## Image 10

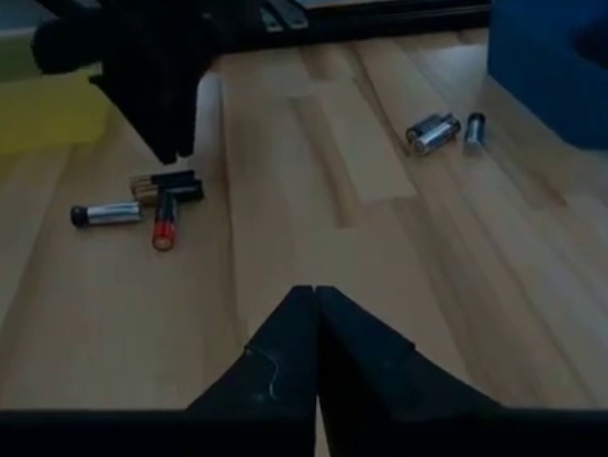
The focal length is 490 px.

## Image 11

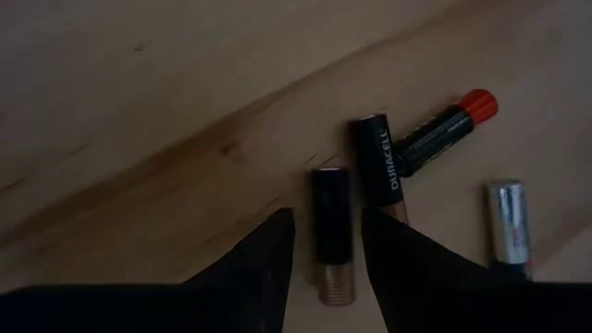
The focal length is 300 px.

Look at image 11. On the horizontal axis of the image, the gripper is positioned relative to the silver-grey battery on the left.
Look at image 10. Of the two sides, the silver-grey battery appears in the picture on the left.
